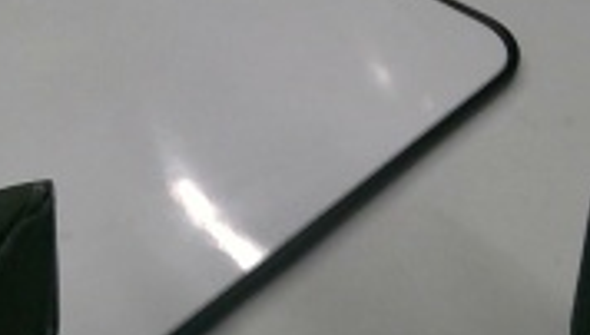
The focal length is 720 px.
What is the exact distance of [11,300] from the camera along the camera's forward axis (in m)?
0.078

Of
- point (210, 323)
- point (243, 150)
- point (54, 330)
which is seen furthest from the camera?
point (243, 150)

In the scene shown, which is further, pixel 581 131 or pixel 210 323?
pixel 581 131

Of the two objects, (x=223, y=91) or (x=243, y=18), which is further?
(x=243, y=18)

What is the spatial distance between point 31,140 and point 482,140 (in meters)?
0.118

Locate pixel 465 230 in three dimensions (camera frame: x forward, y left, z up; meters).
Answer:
(0.171, -0.039, -0.015)

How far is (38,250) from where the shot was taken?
0.086m

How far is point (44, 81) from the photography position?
0.202 m

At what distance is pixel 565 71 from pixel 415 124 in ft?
0.167

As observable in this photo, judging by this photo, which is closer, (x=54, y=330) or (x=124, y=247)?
(x=54, y=330)

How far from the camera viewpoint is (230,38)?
0.214 meters

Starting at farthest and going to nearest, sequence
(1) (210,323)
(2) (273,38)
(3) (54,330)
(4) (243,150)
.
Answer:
(2) (273,38), (4) (243,150), (1) (210,323), (3) (54,330)

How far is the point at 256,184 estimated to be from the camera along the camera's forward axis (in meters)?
0.176

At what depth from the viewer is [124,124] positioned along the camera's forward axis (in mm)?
190

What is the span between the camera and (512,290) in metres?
0.160

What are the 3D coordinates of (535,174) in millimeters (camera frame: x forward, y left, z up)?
(182, -59, -2)

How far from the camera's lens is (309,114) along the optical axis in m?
0.193

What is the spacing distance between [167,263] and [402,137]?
0.225 feet

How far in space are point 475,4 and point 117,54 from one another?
112 millimetres

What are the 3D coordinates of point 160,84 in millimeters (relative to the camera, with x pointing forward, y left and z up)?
(201, 38, 23)

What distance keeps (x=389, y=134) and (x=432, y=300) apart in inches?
1.89

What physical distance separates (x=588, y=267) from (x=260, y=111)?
110 mm

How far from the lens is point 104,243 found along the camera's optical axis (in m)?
0.165
